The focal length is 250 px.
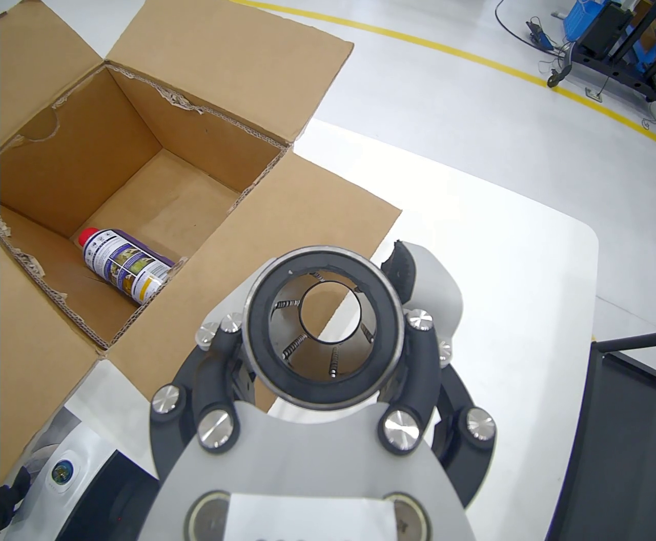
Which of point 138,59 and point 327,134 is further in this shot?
point 327,134

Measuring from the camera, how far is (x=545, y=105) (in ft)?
4.51

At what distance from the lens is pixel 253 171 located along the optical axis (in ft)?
1.02

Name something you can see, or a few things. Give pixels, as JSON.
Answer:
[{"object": "metal cylinder", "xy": [308, 353]}]

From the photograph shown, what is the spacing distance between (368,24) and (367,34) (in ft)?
0.45

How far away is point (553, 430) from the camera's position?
0.28 meters

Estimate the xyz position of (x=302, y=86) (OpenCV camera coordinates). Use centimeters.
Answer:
(-1.0, -17.3, 23.3)

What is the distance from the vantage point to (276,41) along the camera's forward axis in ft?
0.80

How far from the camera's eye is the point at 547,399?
29.4cm

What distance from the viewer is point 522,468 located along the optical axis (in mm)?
270

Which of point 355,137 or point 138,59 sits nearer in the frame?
point 138,59

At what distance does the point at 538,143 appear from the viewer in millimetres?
1258

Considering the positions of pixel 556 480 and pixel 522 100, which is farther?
pixel 522 100

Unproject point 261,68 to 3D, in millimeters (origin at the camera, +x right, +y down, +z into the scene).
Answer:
(-53, -200, 243)

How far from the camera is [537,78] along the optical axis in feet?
4.83

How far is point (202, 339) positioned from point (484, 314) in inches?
14.76

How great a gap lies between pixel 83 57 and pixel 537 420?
0.74m

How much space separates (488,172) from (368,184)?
46.31 inches
